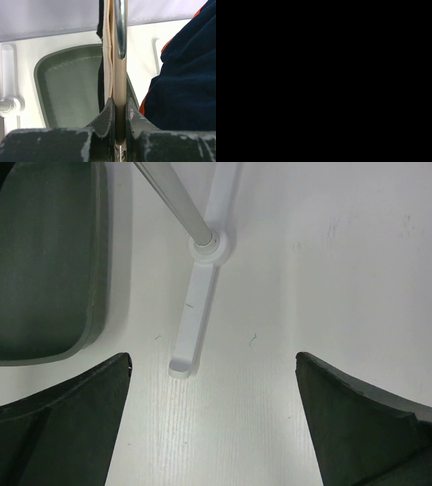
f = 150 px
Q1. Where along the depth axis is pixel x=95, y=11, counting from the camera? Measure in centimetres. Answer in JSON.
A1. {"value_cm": 46.3}

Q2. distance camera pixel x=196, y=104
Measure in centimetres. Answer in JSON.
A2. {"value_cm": 15.1}

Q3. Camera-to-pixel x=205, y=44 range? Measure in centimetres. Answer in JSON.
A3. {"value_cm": 17.9}

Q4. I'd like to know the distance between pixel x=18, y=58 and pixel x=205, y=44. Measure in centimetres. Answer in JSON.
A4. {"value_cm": 50.0}

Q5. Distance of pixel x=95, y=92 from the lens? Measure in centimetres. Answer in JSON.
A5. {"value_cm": 48.7}

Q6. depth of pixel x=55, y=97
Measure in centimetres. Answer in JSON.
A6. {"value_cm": 46.4}

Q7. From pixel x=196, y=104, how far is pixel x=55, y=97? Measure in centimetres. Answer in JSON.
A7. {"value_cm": 40.5}

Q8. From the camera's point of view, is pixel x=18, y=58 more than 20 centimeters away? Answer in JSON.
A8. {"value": true}

